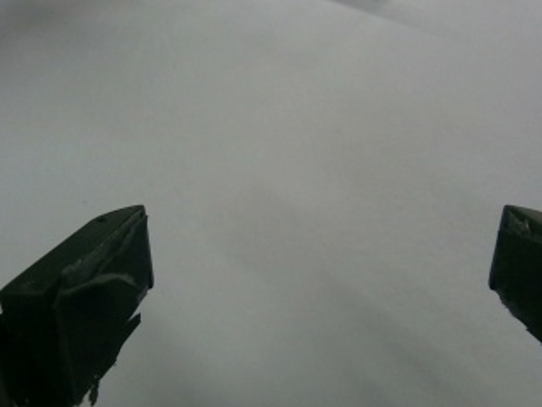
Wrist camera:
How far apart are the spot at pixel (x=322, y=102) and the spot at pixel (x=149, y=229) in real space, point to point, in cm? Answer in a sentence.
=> The vector from the spot at pixel (x=322, y=102) to the spot at pixel (x=149, y=229) has a length of 12.3 cm.
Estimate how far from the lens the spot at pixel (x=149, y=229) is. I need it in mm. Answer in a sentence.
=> From the viewpoint of this photo, the spot at pixel (x=149, y=229) is 201 mm away.
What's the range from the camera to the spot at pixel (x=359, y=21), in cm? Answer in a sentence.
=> Along the camera's viewing axis, the spot at pixel (x=359, y=21) is 24.7 cm out.
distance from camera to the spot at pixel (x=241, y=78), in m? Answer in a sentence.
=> The depth of the spot at pixel (x=241, y=78) is 0.244 m.
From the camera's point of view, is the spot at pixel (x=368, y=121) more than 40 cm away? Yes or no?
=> No
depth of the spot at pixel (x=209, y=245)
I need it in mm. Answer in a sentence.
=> From the lens, the spot at pixel (x=209, y=245) is about 191 mm away.
